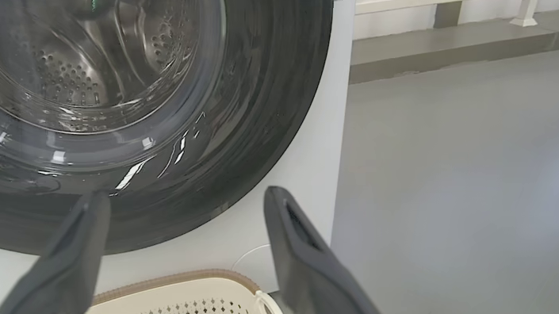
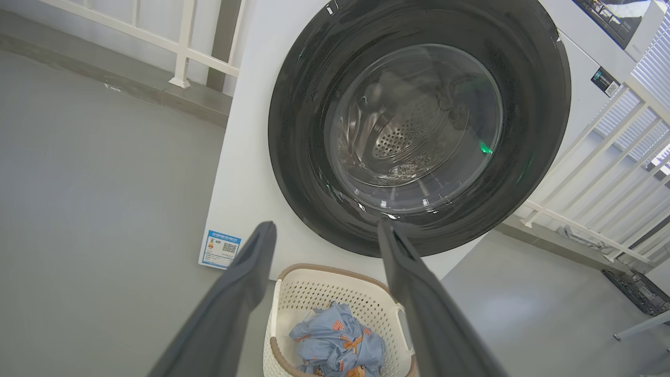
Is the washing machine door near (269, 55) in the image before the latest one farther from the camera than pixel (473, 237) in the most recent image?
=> no
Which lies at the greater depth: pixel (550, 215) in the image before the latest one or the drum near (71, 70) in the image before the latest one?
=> pixel (550, 215) in the image before the latest one
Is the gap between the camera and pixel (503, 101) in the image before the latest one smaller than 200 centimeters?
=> yes
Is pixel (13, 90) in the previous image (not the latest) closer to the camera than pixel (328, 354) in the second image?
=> yes
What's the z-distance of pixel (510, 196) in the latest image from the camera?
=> 47.8 centimeters
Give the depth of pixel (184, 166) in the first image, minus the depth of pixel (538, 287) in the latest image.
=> -82.6 centimeters
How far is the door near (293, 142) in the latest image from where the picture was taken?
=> 40.7 centimeters
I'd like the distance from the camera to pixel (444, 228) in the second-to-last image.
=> 80.7 centimeters
